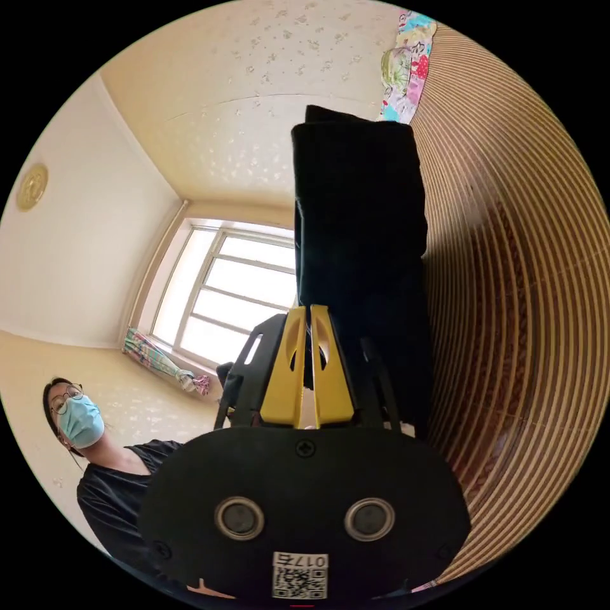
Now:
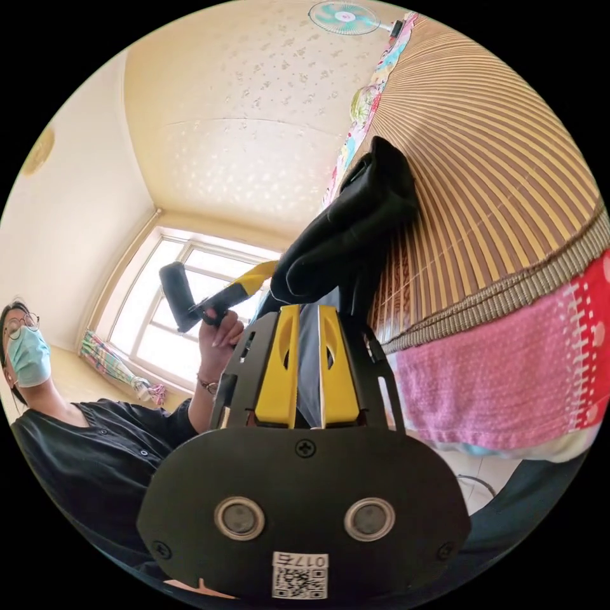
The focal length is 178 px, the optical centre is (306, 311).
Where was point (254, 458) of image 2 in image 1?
on the gripper
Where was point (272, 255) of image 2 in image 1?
hidden
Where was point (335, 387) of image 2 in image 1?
moved
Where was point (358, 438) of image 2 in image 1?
on the gripper
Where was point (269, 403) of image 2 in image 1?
moved
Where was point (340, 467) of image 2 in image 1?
on the gripper
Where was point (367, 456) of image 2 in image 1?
on the gripper
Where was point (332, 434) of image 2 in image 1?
on the gripper
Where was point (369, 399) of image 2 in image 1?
on the gripper
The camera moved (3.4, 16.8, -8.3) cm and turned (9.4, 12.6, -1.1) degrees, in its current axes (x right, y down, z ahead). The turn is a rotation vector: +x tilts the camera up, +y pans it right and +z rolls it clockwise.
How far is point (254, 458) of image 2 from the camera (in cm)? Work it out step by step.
Same point in image 1: it moves with the camera, so can't triangulate
Depth by eye ≈ 4.0 cm
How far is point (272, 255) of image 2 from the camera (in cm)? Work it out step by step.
Same point in image 1: hidden, so can't triangulate
Depth by eye ≈ 225.2 cm
